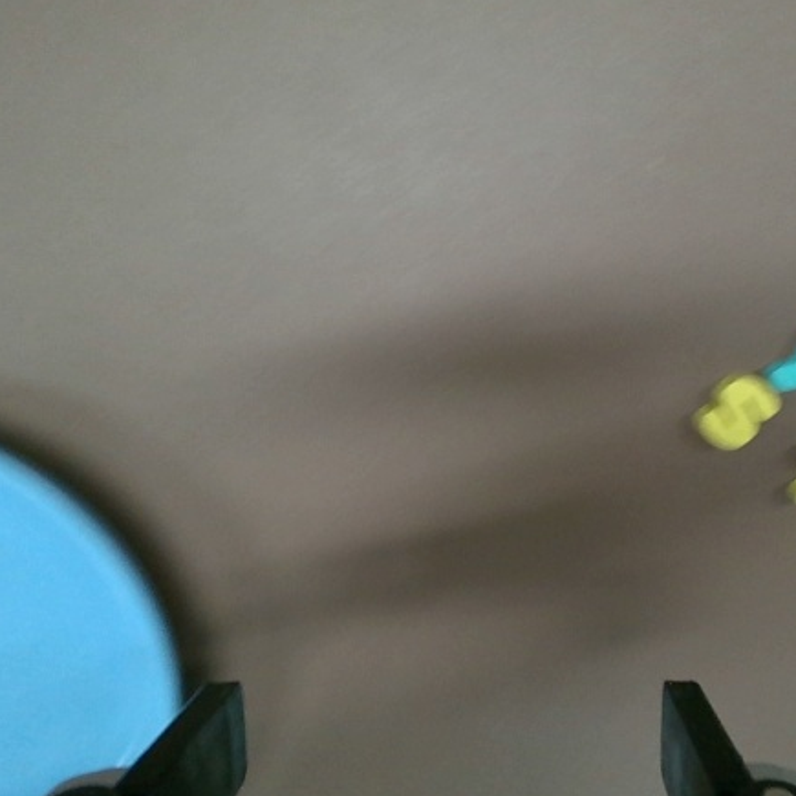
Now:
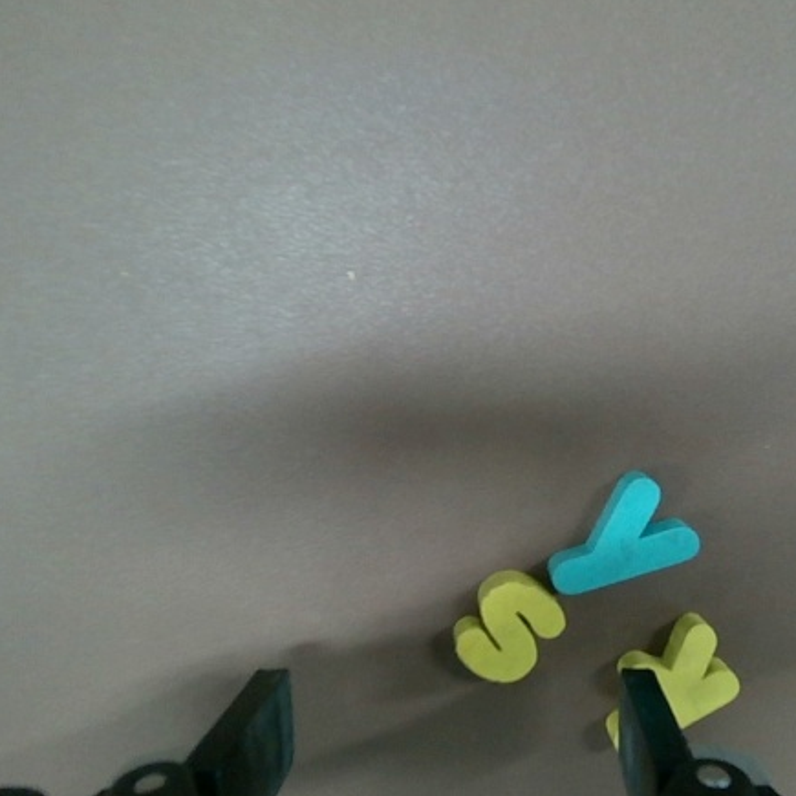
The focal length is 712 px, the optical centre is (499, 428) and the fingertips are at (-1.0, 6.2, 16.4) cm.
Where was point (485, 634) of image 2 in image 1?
[719, 417]
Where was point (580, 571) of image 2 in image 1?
[789, 376]
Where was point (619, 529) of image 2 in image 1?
out of view
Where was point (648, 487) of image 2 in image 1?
out of view
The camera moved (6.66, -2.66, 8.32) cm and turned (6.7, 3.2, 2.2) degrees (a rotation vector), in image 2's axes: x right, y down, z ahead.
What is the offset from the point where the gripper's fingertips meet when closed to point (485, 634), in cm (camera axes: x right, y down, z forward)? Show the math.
Match in image 1: (719, 417)
Lens distortion: small
Corrected for the turn = (719, 417) rotated by (-6.7, -3.2, -2.2) degrees = (678, 492)
Parallax in x = 678 − 485 = 193 px
Pixels from centre = 678 − 499 = 179 px
Depth = (focal length × move right − pixels from centre × move ahead) / parallax = (712 × 6.66 − 179 × 8.32) / 193 = (4741.92 − 1489.28) / 193 = 3252.64 / 193 = 16.9 cm
Right of the camera = (x − centre x) × depth / focal length = (485 − 499) × 16.9 / 712 = -0.3 cm
Down from the camera = (y − centre y) × depth / focal length = (634 − 428) × 16.9 / 712 = 4.9 cm
From the fingertips = (right, down, depth) − fingertips = (-0.3, 4.9, 16.9) − (-1.0, 6.2, 16.4) = (0.7, -1.3, 0.5) cm
Between the fingers? maybe
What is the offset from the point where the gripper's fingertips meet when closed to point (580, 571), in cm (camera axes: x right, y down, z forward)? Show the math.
Match in image 1: (789, 376)
Lens distortion: small
Corrected for the turn = (789, 376) rotated by (-6.7, -3.2, -2.2) degrees = (742, 449)
Parallax in x = 742 − 580 = 162 px
Pixels from centre = 742 − 499 = 243 px
Depth = (focal length × move right − pixels from centre × move ahead) / parallax = (712 × 6.66 − 243 × 8.32) / 162 = (4741.92 − 2021.76) / 162 = 2720.16 / 162 = 16.8 cm
Right of the camera = (x − centre x) × depth / focal length = (580 − 499) × 16.8 / 712 = 1.9 cm
Down from the camera = (y − centre y) × depth / focal length = (571 − 428) × 16.8 / 712 = 3.4 cm
From the fingertips = (right, down, depth) − fingertips = (1.9, 3.4, 16.8) − (-1.0, 6.2, 16.4) = (2.9, -2.8, 0.4) cm
Between the fingers? no
